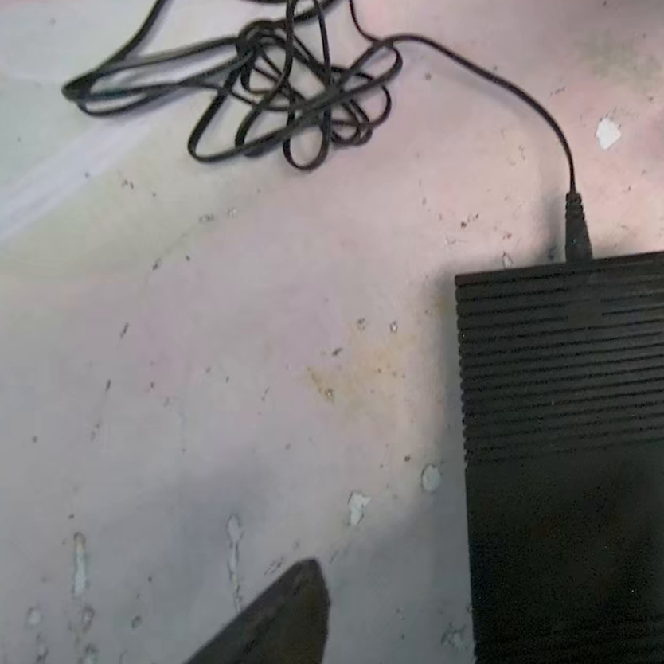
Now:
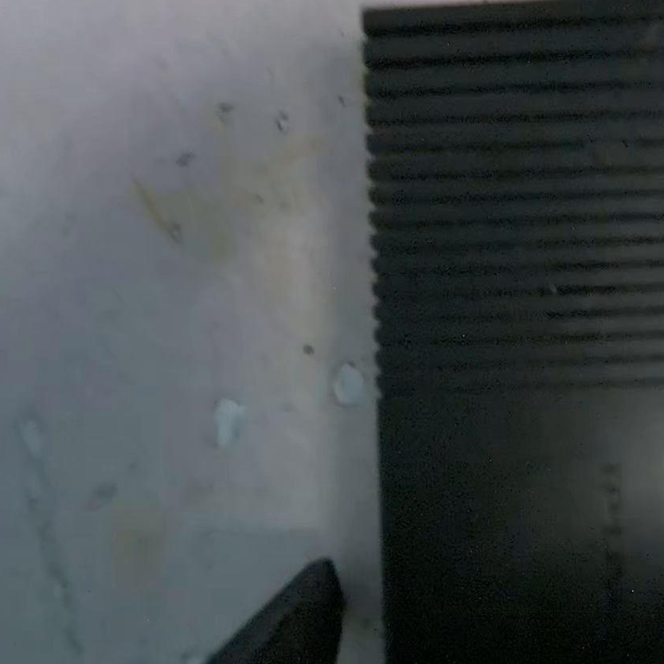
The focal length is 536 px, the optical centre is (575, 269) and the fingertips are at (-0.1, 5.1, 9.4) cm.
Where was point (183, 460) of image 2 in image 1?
[329, 535]
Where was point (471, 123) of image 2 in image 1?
[507, 325]
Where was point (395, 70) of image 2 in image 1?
[470, 302]
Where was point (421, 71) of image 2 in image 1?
[482, 302]
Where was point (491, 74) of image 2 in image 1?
[516, 302]
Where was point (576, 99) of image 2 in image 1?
[558, 310]
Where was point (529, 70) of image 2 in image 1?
[534, 299]
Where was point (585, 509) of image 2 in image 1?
[573, 515]
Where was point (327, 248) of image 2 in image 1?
[419, 397]
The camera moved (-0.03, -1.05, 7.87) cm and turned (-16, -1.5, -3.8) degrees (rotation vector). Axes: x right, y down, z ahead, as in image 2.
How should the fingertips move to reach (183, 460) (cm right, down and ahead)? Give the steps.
Match in image 1: (329, 535)
Lens distortion: small
Without the rotation = (329, 535) rotated by (16, 1.5, 3.8) degrees = (355, 351)
Disparity in x = 355 - 183 = 172 px
Pixels from centre = 355 - 575 = -220 px
Depth = (focal length × move right - pixels from centre × move ahead) / disparity = (536 × (-0.03) - (-220) × 7.87) / 172 = (-16.08 - (-1731.4)) / 172 = 1715.32 / 172 = 10.0 cm
Right of the camera ≈ -7.3 cm
Down from the camera ≈ 3.3 cm
Offset = (right, down, depth) - fingertips = (-7.3, 3.3, 10.0) - (-0.1, 5.1, 9.4) = (-7.2, -1.8, 0.6) cm
Between the fingers? no
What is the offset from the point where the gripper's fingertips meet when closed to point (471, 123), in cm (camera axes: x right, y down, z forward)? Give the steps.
Match in image 1: (507, 325)
Lens distortion: small
Without the rotation = (507, 325) rotated by (16, 1.5, 3.8) degrees = (522, 170)
Disparity in x = 522 - 471 = 51 px
Pixels from centre = 522 - 575 = -53 px
Depth = (focal length × move right - pixels from centre × move ahead) / disparity = (536 × (-0.03) - (-53) × 7.87) / 51 = (-16.08 - (-417.11)) / 51 = 401.03 / 51 = 7.9 cm
Right of the camera = (x - centre x) × depth / focal length = (471 - 575) × 7.9 / 536 = -1.5 cm
Down from the camera = (y - centre y) × depth / focal length = (123 - 269) × 7.9 / 536 = -2.2 cm
Offset = (right, down, depth) - fingertips = (-1.5, -2.2, 7.9) - (-0.1, 5.1, 9.4) = (-1.4, -7.3, -1.5) cm
Between the fingers? no
